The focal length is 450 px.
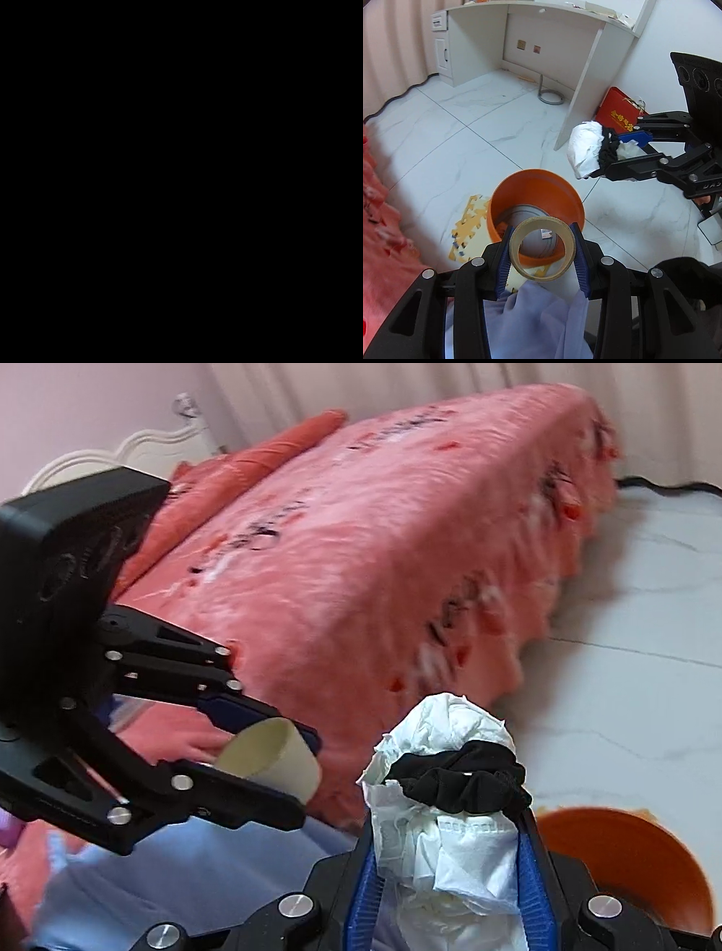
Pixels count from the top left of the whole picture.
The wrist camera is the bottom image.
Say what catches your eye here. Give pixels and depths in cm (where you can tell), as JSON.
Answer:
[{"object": "black scrunchie", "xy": [467, 778], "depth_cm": 10.1}, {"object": "orange bin", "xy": [633, 857]}]

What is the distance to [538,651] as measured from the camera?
1000 mm

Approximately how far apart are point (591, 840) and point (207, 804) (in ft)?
1.177

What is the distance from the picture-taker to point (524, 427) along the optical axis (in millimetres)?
813

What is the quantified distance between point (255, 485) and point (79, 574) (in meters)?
1.493

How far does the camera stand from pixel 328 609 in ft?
1.739

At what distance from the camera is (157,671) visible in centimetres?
20.7

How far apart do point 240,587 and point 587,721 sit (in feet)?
2.241

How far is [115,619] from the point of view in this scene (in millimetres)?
213

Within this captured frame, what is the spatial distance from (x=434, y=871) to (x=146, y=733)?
1.442 feet

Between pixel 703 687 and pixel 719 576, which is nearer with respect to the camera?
pixel 703 687

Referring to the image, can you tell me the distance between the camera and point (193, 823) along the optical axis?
31.1 cm

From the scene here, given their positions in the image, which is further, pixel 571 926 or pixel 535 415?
pixel 535 415

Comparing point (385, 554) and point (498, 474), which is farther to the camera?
point (498, 474)

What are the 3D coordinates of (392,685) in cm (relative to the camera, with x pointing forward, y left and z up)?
(60.1, -4.2, -3.8)

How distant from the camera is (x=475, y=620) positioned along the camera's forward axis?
72.3 cm

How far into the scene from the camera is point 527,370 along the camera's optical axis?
4.324 ft

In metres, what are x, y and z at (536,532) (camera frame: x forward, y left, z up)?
(0.833, -0.343, 0.259)
